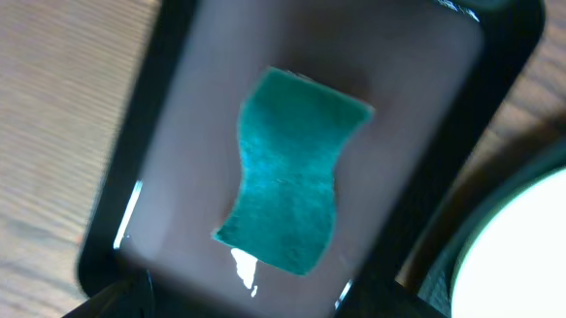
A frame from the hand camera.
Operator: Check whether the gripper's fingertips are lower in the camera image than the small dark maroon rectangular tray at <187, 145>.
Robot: Yes.
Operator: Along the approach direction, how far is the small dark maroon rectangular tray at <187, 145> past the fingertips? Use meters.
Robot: The small dark maroon rectangular tray at <187, 145> is 0.141m ahead.
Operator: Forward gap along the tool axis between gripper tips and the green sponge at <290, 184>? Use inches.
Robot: That'd be 4.0in.
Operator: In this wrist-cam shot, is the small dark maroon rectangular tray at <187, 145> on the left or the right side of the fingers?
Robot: Pretty sure it's left.
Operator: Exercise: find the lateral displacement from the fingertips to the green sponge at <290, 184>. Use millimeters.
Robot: 21mm right, approximately.
